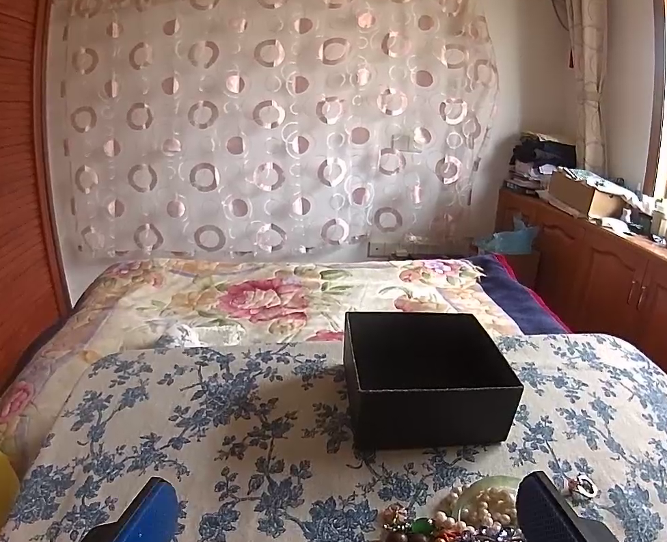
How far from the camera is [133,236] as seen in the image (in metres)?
2.05

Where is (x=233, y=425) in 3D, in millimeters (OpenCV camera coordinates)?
(-83, 123, 320)

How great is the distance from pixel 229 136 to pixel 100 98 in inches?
28.70

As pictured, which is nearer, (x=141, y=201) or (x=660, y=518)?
(x=660, y=518)

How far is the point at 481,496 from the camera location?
0.24m

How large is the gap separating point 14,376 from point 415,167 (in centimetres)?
199.0

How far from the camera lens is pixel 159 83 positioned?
1832 millimetres

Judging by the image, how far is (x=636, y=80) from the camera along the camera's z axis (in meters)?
1.58

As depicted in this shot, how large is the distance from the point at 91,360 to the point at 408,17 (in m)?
2.08

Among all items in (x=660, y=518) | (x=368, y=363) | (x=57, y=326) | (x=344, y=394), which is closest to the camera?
(x=660, y=518)

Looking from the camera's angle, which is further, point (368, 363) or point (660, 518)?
point (368, 363)

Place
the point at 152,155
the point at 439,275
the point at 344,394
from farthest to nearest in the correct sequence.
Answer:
the point at 152,155 > the point at 439,275 > the point at 344,394

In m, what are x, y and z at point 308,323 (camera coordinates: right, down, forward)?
(-0.066, 0.139, 1.108)

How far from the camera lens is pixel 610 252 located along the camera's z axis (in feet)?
4.78

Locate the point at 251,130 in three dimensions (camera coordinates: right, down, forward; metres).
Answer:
(-0.401, -0.711, 1.998)

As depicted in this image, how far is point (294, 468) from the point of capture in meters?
0.28

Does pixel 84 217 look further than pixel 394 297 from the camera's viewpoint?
Yes

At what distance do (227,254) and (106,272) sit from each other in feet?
2.85

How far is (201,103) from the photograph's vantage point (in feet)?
6.25

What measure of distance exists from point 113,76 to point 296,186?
1150mm

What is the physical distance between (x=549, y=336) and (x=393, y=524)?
0.35m

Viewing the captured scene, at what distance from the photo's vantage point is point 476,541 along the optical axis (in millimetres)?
190

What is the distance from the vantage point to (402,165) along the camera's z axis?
85.20 inches
